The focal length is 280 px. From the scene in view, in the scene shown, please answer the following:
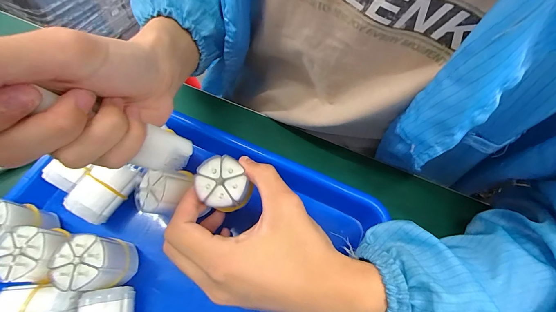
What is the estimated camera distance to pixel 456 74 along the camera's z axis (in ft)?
0.480

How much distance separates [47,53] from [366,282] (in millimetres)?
217

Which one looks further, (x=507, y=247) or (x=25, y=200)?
(x=25, y=200)

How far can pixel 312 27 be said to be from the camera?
20.7 cm

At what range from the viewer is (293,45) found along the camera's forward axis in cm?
23.7

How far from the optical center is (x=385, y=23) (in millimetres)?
171

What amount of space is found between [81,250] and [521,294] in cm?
30.6

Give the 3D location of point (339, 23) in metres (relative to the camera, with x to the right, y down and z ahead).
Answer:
(0.042, -0.092, 0.192)

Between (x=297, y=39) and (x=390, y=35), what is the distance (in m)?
0.075

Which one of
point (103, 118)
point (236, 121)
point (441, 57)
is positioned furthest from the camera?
point (236, 121)

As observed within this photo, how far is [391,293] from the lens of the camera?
0.581 feet

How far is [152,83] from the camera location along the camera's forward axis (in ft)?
0.600

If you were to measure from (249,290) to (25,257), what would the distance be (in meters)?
0.169

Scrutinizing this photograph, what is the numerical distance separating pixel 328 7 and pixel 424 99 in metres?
0.088

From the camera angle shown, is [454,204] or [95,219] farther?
[454,204]

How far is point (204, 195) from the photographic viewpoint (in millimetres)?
209

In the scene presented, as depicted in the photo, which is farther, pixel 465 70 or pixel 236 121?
pixel 236 121

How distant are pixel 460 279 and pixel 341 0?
0.625ft

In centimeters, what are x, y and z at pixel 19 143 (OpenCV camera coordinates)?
(-12.2, -0.6, 13.1)

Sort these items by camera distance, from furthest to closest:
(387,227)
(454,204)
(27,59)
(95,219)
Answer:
(454,204)
(95,219)
(387,227)
(27,59)

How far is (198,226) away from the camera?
0.191 m

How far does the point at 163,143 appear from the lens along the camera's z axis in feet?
0.622

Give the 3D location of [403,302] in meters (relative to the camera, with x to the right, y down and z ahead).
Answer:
(0.079, 0.092, 0.175)
